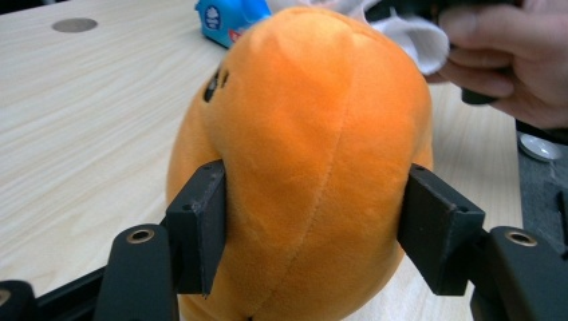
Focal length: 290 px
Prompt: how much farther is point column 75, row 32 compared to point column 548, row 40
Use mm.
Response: By about 207 millimeters.

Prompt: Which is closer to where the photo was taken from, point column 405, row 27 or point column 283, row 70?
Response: Point column 283, row 70 is the nearer one.

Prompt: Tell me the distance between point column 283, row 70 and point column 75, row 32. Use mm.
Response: 396 millimeters or so.

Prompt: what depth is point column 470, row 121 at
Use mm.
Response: Estimated at 300 millimeters.

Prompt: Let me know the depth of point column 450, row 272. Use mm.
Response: Looks like 71 millimeters.

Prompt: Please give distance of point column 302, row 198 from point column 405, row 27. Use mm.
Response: My estimate is 108 millimeters.

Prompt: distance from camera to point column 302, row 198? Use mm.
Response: Roughly 77 millimeters.

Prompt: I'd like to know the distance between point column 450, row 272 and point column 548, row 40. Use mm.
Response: 146 millimeters or so.

